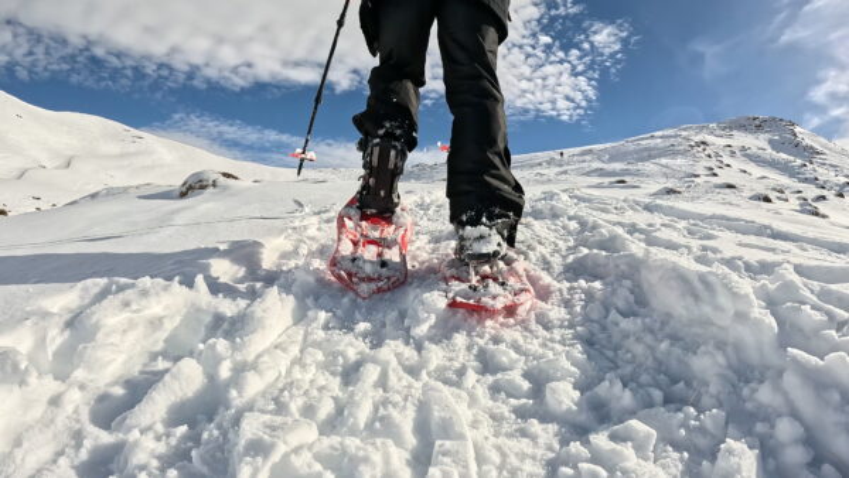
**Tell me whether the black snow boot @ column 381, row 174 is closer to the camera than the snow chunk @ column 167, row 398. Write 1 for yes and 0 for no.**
0

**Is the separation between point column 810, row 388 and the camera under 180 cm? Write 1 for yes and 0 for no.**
1

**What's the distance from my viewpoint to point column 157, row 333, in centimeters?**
Close to 138 cm.

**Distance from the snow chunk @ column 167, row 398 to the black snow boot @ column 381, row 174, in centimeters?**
That's roughly 84 cm.

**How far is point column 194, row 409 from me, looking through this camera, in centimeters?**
Roughly 120 cm from the viewpoint.

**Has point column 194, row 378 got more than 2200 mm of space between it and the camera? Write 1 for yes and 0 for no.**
0

